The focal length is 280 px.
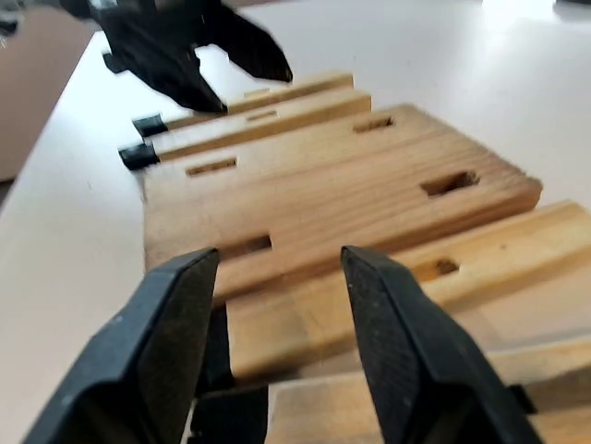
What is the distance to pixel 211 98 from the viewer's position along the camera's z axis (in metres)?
0.163

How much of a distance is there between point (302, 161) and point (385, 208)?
0.073 meters

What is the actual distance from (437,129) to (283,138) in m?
0.118

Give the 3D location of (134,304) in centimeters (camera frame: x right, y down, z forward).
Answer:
(-3.5, 1.5, 6.2)

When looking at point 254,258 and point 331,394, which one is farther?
point 254,258

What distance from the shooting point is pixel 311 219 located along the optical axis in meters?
0.161

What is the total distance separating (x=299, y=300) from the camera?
12.9 cm

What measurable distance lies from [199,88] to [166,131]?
11.7 centimetres

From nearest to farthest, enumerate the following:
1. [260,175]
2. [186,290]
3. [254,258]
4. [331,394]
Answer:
[186,290] < [331,394] < [254,258] < [260,175]

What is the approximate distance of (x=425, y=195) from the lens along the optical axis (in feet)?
0.544

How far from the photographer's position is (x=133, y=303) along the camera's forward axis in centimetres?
6.3

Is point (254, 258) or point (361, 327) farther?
point (254, 258)

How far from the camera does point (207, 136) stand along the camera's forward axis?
242mm

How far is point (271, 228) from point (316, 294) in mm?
49

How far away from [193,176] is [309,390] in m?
0.162

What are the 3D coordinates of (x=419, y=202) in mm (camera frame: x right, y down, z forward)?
(74, -21, 162)

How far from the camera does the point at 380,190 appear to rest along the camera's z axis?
173 millimetres

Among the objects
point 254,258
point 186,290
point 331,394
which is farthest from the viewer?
point 254,258

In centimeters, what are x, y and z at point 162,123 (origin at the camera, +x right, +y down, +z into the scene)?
(-12.4, -11.0, 27.0)

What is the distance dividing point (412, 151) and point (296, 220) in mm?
102

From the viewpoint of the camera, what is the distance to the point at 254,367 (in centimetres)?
11.2

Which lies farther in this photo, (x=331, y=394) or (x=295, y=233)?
(x=295, y=233)

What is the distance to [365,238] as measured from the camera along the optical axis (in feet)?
0.484
